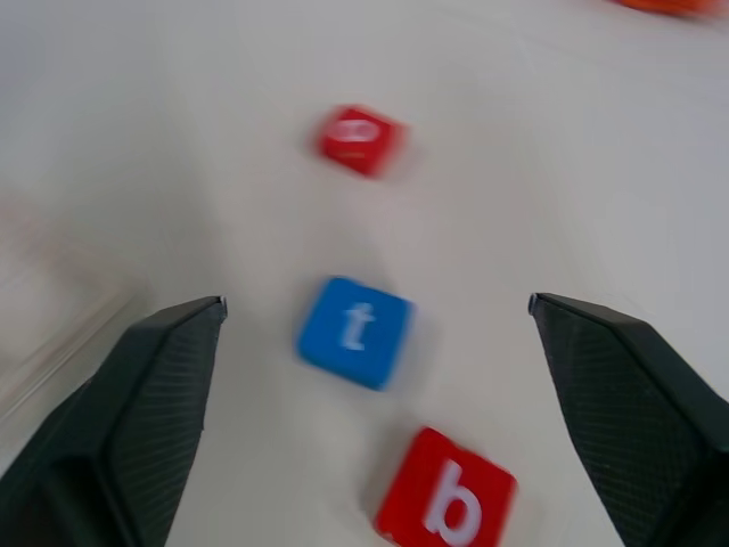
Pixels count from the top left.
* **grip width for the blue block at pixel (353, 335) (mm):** 31
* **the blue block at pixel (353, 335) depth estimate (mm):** 141
